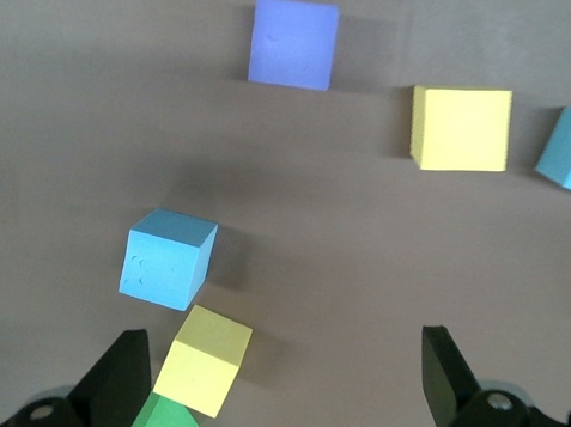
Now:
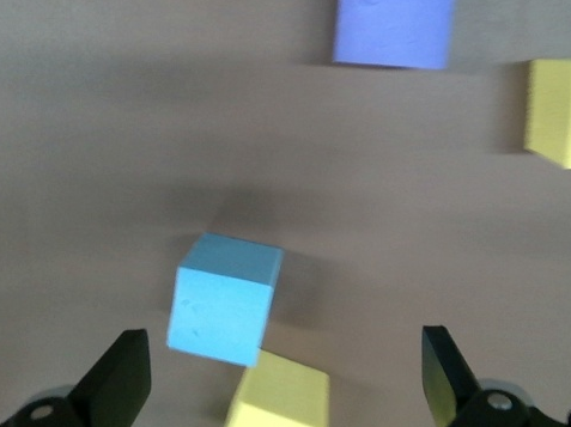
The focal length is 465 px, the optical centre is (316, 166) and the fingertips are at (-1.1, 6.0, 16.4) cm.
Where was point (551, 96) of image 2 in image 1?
[419, 114]
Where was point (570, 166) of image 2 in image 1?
[422, 168]
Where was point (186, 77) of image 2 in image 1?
[146, 83]
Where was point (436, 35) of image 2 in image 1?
[321, 65]
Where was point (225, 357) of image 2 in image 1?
[162, 301]
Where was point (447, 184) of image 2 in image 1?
[347, 179]
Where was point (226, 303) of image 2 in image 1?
[165, 259]
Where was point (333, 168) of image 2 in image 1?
[258, 161]
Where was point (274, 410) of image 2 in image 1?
[201, 349]
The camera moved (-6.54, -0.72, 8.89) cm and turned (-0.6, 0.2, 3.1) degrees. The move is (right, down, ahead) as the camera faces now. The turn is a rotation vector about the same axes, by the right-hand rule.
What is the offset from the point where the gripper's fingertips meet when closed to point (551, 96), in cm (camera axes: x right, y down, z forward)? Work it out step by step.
In image 1: (419, 114)
Lens distortion: small
Without the rotation = (419, 114) rotated by (0.6, -0.2, -3.1) degrees = (414, 104)
Parallax in x = 414 − 551 = -137 px
Pixels from centre = 414 − 316 = 98 px
Depth = (focal length × move right − pixels from centre × move ahead) / parallax = (465 × (-6.54) − 98 × 8.89) / (-137) = (-3041.1 − 871.22) / (-137) = -3912.32 / (-137) = 28.6 cm
Right of the camera = (x − centre x) × depth / focal length = (551 − 316) × 28.6 / 465 = 14.5 cm
Down from the camera = (y − centre y) × depth / focal length = (96 − 166) × 28.6 / 465 = -4.3 cm
Offset = (right, down, depth) − fingertips = (14.5, -4.3, 28.6) − (-1.1, 6.0, 16.4) = (15.6, -10.3, 12.2) cm
Would closing now pinch that exact spot? no
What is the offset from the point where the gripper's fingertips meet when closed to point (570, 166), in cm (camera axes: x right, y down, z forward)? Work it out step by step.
In image 1: (422, 168)
Lens distortion: small
Without the rotation = (422, 168) rotated by (0.6, -0.2, -3.1) degrees = (420, 157)
Parallax in x = 420 − 570 = -150 px
Pixels from centre = 420 − 316 = 104 px
Depth = (focal length × move right − pixels from centre × move ahead) / parallax = (465 × (-6.54) − 104 × 8.89) / (-150) = (-3041.1 − 924.56) / (-150) = -3965.66 / (-150) = 26.4 cm
Right of the camera ≈ 14.6 cm
Down from the camera ≈ 0.0 cm
Offset = (right, down, depth) − fingertips = (14.6, 0.0, 26.4) − (-1.1, 6.0, 16.4) = (15.7, -6.0, 10.0) cm
Would closing now pinch that exact spot? no
